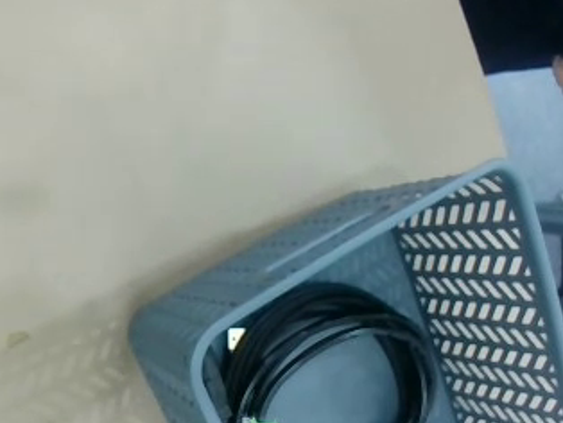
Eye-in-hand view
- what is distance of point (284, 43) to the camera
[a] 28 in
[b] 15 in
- b
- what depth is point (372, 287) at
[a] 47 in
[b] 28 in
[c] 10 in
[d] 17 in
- d
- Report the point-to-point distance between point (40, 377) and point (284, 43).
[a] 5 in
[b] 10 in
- b
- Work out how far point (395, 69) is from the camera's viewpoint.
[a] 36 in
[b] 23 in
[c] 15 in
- c
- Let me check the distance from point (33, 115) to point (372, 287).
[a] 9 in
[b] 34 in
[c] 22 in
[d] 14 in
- a
